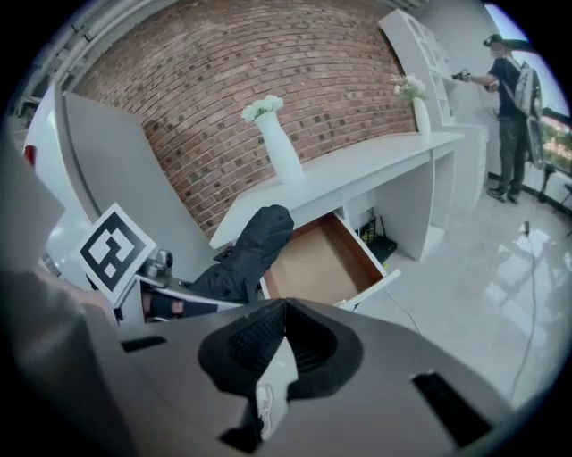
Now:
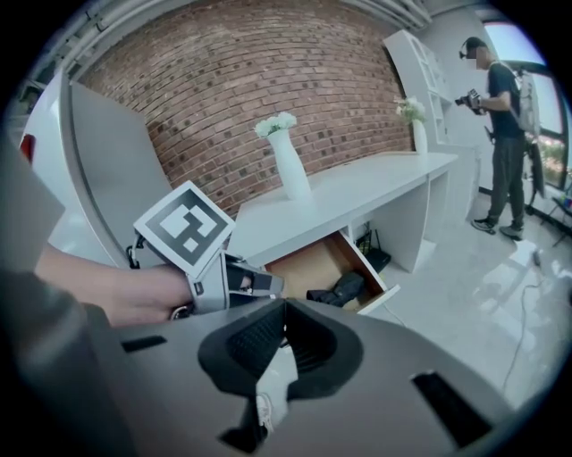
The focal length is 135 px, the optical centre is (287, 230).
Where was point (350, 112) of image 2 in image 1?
[347, 95]
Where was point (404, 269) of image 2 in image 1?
[411, 257]
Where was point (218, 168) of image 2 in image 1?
[214, 159]
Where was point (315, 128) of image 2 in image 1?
[310, 112]
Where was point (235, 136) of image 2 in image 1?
[228, 126]
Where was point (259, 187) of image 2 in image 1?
[256, 176]
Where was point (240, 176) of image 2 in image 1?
[236, 166]
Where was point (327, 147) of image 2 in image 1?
[325, 131]
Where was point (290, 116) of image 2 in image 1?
[276, 98]
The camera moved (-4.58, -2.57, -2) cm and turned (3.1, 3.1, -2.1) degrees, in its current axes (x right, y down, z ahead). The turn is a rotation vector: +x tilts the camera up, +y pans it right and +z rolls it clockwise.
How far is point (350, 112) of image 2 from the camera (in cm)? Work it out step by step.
Match in image 1: (347, 95)
Lens distortion: too large to triangulate
Depth by eye ≈ 74.7 cm
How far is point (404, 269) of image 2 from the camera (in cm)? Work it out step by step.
Match in image 1: (411, 257)
Lens distortion: too large to triangulate
Depth by eye ≈ 77.8 cm
